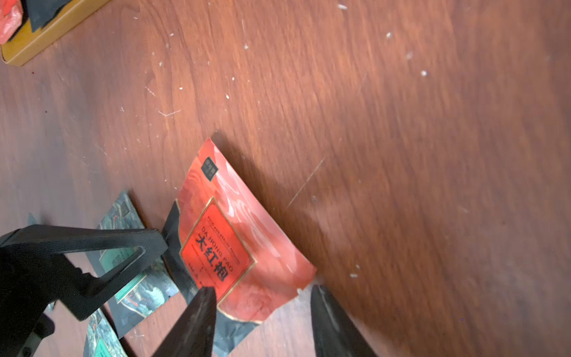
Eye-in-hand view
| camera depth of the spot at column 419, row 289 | 8.7 centimetres |
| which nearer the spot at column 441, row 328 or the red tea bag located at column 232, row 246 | the spot at column 441, row 328 |
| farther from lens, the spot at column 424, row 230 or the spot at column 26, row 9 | the spot at column 26, row 9 |
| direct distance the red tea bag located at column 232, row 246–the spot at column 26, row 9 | 27.0 centimetres |
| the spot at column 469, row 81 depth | 7.5 centimetres |
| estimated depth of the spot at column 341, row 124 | 9.1 centimetres |
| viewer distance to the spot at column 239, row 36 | 10.4 centimetres |
